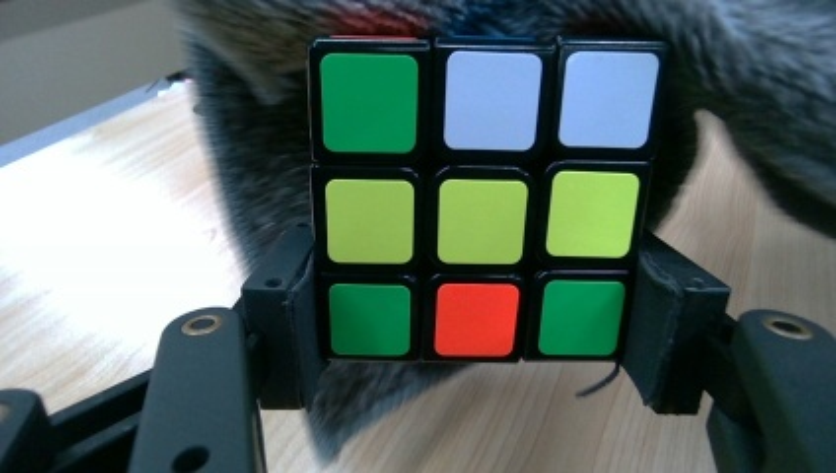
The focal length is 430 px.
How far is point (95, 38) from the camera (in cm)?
129.3
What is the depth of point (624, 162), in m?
0.076
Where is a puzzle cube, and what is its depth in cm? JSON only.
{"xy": [478, 203], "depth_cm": 7.9}
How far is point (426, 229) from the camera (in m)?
0.081
